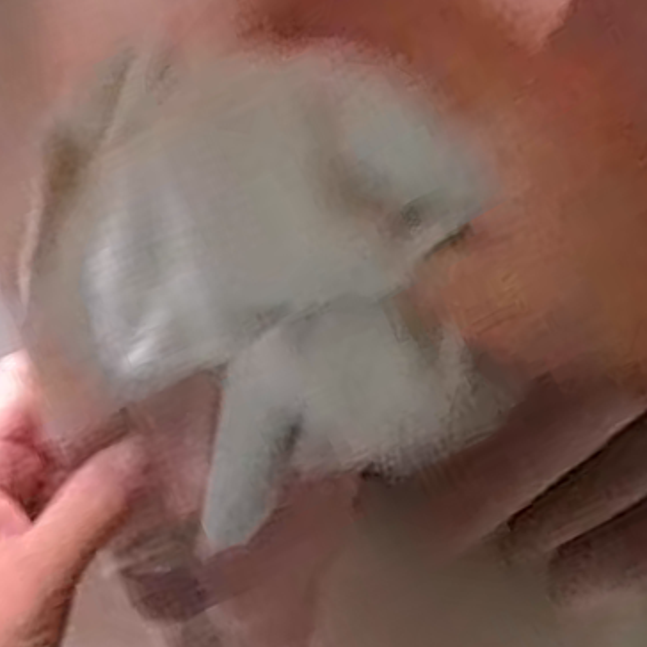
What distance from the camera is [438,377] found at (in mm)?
313

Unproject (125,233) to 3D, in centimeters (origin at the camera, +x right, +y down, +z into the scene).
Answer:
(-4.5, -2.0, 25.8)

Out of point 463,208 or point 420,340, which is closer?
point 463,208

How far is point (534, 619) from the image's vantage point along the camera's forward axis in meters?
1.321

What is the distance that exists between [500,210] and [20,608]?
17.7 cm

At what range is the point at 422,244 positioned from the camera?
0.282 m

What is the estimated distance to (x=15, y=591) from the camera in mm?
330

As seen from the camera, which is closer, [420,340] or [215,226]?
[215,226]

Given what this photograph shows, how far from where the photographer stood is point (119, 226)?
0.843ft

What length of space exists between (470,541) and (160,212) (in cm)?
112.7

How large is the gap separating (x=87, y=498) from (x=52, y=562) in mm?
21

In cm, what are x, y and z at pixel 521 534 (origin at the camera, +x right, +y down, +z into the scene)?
(21.9, 23.3, 130.0)

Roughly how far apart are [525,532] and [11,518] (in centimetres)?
101.6

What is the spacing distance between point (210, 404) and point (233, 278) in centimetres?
14.0

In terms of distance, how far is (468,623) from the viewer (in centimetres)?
135.9

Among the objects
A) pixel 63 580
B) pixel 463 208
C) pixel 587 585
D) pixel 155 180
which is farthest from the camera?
pixel 587 585

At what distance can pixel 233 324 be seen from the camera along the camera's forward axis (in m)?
0.263

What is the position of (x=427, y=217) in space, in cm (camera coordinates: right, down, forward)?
(2.5, -2.5, 27.8)

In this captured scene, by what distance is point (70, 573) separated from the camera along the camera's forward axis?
0.340 m

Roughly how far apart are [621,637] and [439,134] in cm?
111.6

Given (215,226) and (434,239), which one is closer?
(215,226)

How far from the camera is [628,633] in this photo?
127.4cm

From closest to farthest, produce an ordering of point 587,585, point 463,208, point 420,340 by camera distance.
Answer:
point 463,208 < point 420,340 < point 587,585
